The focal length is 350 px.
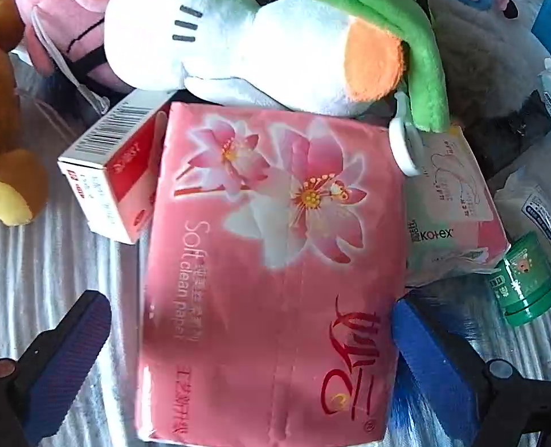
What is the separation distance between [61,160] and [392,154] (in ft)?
0.384

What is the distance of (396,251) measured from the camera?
112 millimetres

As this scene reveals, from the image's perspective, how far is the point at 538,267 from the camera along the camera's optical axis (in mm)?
153

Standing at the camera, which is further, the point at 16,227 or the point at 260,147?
the point at 16,227

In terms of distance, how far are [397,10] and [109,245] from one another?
6.40 inches

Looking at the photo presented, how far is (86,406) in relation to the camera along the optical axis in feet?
0.427

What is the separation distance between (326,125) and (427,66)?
3.9 cm

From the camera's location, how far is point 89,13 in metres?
0.124

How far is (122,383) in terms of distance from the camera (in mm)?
138

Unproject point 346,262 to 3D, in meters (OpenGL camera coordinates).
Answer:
(0.022, -0.012, -0.108)

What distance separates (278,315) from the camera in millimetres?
102

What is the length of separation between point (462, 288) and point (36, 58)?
275mm

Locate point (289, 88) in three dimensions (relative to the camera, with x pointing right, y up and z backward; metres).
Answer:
(0.005, 0.042, -0.105)

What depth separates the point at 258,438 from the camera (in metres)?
0.092

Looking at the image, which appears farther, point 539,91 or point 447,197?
point 539,91

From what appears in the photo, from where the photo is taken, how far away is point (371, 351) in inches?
4.07

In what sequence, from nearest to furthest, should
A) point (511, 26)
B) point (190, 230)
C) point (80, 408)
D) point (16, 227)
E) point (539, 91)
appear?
1. point (190, 230)
2. point (80, 408)
3. point (16, 227)
4. point (539, 91)
5. point (511, 26)
